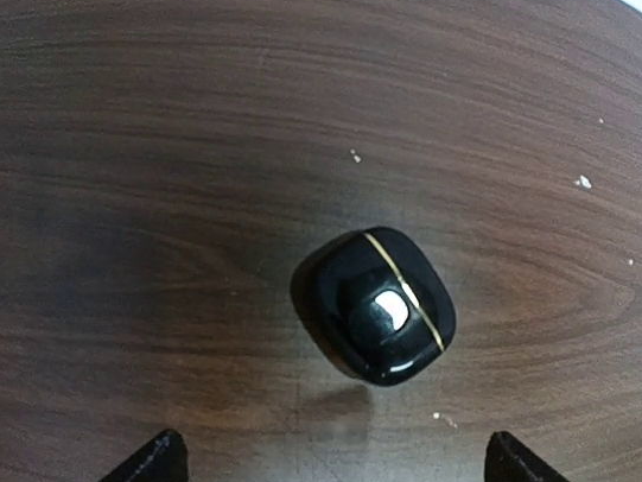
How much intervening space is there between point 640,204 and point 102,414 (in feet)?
0.970

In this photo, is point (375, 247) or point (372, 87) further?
point (372, 87)

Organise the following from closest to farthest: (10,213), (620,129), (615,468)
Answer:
1. (10,213)
2. (615,468)
3. (620,129)

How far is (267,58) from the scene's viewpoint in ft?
0.519

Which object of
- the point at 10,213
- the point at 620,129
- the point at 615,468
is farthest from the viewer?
the point at 620,129

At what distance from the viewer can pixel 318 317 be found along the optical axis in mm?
133

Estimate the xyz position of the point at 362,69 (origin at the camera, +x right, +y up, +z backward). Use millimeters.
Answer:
(18, 76, -165)

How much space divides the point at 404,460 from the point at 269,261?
9.7 centimetres

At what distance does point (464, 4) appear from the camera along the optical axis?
18.3cm

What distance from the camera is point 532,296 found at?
6.44 inches

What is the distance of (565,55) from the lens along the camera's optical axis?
0.630 ft

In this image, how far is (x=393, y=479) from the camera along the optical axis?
0.142m

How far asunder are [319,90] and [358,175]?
1.58 inches

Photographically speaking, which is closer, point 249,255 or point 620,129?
point 249,255

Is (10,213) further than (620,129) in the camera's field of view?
No

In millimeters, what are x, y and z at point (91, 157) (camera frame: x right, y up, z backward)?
(-92, 34, -140)

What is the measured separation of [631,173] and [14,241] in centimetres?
32.0

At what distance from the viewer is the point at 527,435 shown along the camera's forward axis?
0.506ft

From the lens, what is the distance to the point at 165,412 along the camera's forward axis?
0.132 meters

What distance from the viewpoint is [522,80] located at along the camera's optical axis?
0.595 feet

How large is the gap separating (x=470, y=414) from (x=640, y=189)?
173 mm

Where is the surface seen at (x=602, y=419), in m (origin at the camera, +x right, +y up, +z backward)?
(0.151, -0.095, -0.163)

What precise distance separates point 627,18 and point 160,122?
1.111ft
